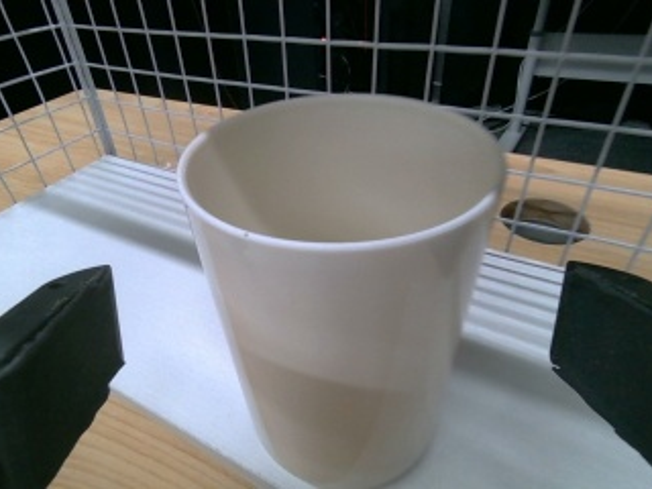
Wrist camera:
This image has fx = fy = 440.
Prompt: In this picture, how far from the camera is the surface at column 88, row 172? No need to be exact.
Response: 32 centimetres.

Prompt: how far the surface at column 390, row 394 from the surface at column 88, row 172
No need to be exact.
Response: 30 centimetres.

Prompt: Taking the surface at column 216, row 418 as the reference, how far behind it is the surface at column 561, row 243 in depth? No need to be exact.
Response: 10 centimetres.

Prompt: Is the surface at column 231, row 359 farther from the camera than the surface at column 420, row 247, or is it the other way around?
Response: The surface at column 231, row 359.

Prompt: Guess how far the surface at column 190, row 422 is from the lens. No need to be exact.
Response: 16 centimetres.

